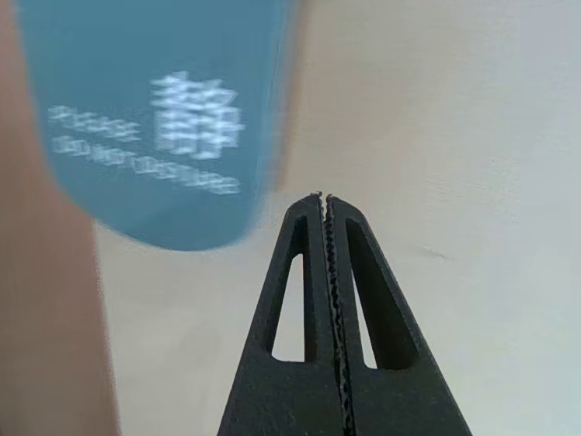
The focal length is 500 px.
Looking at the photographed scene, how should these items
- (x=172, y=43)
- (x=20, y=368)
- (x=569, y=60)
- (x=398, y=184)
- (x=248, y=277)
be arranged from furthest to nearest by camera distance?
(x=20, y=368), (x=248, y=277), (x=398, y=184), (x=569, y=60), (x=172, y=43)

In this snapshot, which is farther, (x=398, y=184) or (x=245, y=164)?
(x=398, y=184)

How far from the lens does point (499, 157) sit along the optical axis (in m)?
0.189

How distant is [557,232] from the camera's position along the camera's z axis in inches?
7.72

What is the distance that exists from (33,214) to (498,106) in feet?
1.411

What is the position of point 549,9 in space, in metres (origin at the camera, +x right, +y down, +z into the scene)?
(0.082, -0.066, 0.161)

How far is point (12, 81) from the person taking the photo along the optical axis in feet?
1.279

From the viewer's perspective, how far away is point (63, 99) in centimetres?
14.4

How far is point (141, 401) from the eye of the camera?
355 millimetres

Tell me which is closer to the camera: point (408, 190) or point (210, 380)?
point (408, 190)

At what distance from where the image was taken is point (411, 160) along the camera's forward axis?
20.2cm

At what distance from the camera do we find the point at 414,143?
198 mm

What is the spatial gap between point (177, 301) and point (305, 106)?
0.470ft

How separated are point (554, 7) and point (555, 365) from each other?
0.156 m

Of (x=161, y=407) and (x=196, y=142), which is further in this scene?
(x=161, y=407)

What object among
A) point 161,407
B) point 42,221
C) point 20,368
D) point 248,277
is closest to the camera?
point 248,277

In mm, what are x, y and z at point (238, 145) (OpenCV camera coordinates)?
(-15, -20, 137)

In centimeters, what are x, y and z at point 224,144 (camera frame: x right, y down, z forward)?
(-1.9, -2.0, 13.8)

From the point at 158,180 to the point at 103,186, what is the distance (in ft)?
0.070

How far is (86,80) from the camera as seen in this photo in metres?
0.139

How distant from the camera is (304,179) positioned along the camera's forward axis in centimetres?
22.5

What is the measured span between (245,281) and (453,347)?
0.109 metres

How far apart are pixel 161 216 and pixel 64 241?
358 mm
